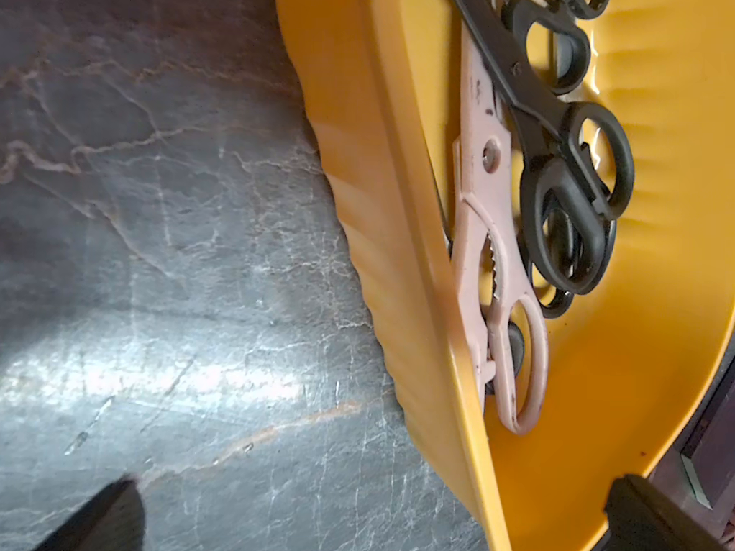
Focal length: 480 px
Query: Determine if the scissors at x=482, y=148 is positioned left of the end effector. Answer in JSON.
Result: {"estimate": false}
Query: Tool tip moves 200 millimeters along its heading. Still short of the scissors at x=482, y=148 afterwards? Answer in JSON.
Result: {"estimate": false}
